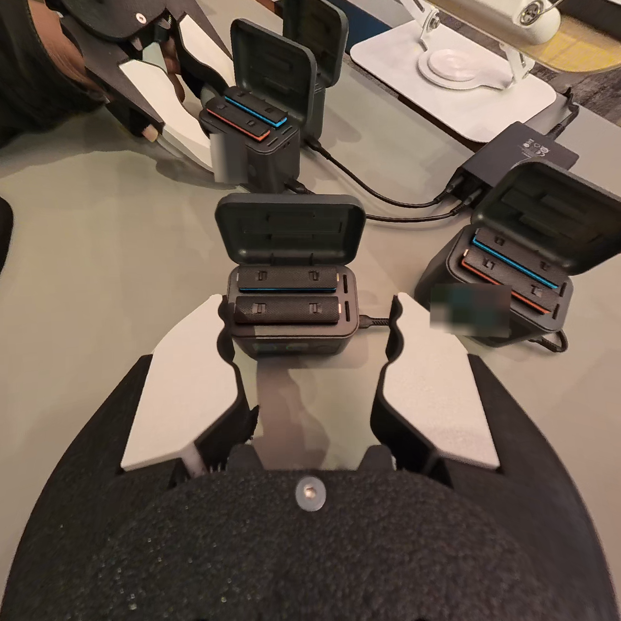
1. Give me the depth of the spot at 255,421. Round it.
Its depth is about 17 cm.
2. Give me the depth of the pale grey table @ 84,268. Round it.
Its depth is about 21 cm.
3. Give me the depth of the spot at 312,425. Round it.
Its depth is about 17 cm.
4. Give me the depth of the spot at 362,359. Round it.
Its depth is about 19 cm.
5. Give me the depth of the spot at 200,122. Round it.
Its depth is about 21 cm.
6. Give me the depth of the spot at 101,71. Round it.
Its depth is about 18 cm.
